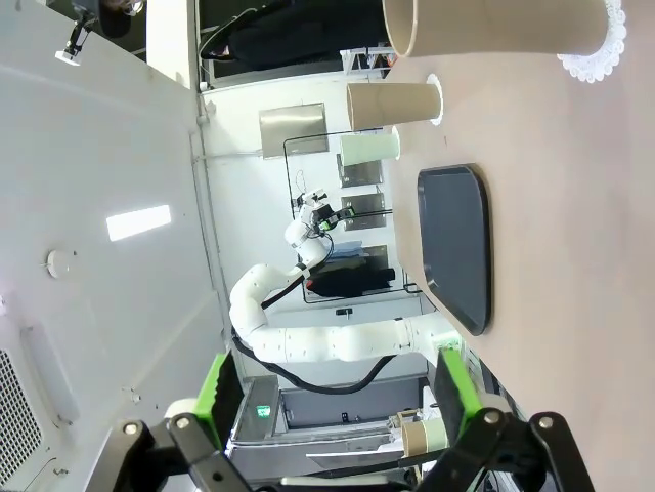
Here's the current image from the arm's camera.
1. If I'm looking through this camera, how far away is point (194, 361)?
Approx. 3347 mm
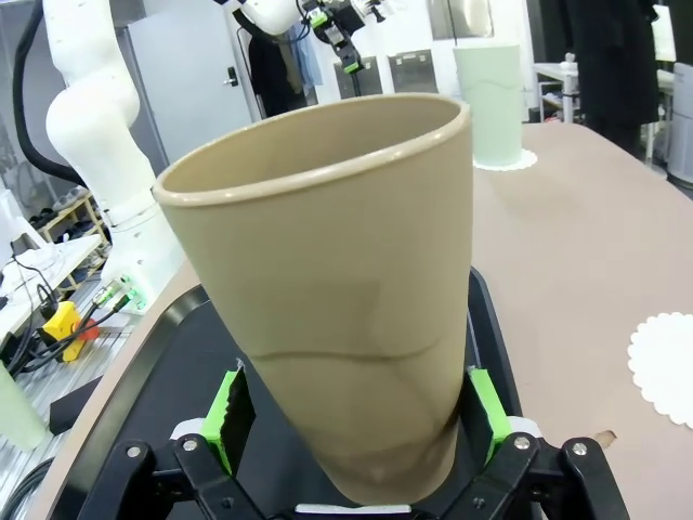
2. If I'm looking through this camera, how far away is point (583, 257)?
Approx. 285 mm
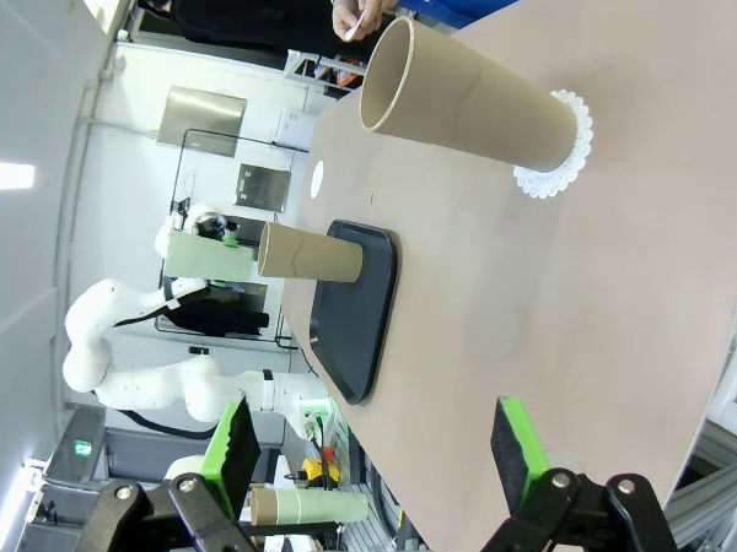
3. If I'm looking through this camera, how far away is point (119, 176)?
Approx. 3766 mm
